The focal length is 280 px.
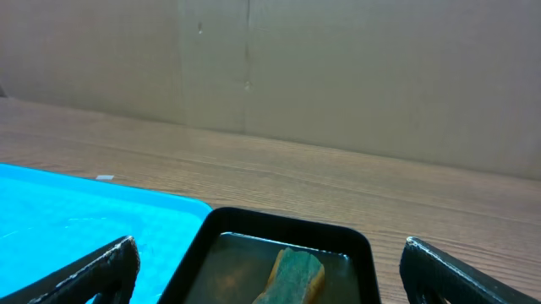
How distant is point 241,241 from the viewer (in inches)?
13.26

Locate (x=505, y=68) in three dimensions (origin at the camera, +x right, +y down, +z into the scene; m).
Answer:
(0.439, -0.152, 0.503)

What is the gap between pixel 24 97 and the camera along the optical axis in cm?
77.3

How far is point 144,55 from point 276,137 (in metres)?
0.36

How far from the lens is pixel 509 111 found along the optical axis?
0.54 metres

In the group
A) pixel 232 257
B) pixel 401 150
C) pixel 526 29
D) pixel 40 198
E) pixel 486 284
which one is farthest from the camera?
pixel 401 150

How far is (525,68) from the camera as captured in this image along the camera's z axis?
1.631ft

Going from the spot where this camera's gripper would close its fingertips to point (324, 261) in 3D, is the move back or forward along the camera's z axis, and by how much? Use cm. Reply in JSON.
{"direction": "forward", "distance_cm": 22.3}

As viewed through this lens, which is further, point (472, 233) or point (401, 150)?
point (401, 150)

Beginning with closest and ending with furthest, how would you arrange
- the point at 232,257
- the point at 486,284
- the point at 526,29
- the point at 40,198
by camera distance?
the point at 486,284
the point at 232,257
the point at 40,198
the point at 526,29

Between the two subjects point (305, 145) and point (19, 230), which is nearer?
point (19, 230)

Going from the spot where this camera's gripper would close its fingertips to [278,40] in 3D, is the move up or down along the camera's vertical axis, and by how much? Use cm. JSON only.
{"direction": "up", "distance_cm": 25.9}

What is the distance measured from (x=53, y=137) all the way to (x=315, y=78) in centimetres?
56.0

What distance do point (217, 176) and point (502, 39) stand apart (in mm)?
561

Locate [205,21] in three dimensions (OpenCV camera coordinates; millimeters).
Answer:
(-128, -267, 563)

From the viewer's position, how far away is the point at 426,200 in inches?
18.23

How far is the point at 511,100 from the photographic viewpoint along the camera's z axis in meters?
0.53

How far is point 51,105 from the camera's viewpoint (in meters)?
0.73

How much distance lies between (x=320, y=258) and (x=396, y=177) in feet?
0.95

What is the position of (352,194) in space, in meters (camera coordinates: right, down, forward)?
(0.142, 0.074, 0.462)

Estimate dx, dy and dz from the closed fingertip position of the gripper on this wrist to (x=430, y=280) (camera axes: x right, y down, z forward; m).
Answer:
(0.047, 0.002, -0.017)

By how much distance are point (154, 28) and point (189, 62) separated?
4.05 inches

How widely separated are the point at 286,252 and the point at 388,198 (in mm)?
254

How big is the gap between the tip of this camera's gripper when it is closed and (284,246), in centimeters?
25.4

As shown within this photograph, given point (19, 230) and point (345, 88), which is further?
point (345, 88)

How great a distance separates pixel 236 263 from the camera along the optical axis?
0.31 m

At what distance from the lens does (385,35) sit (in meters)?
0.52
